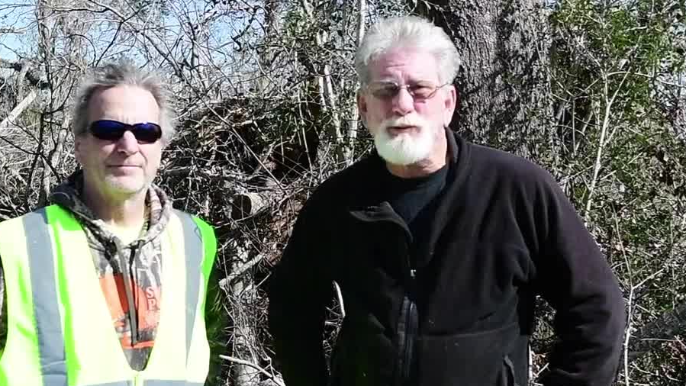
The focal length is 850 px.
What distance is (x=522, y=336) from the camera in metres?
2.48

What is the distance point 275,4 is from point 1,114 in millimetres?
2704

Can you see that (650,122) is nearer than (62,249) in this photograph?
No

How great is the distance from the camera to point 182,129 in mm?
4969

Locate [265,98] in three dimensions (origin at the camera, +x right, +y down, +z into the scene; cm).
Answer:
(-46, -56, 504)

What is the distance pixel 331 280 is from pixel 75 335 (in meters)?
0.84

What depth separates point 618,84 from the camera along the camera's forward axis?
4767 mm

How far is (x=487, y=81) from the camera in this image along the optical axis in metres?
4.65

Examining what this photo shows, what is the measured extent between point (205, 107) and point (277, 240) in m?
0.92

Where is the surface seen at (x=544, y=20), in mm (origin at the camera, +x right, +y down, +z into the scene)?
(1129, -964, 4803)

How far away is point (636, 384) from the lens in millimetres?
4461

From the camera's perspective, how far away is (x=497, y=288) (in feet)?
7.85

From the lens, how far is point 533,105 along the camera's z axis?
4.68 m

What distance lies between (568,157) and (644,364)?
119 centimetres

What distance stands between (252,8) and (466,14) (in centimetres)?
134

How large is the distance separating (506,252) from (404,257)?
0.29m

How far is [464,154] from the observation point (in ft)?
8.24

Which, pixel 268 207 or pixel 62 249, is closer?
pixel 62 249

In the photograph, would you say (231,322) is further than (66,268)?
Yes

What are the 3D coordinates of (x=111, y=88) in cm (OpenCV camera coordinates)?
(-68, -31, 249)

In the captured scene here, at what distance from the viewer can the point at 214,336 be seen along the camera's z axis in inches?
114
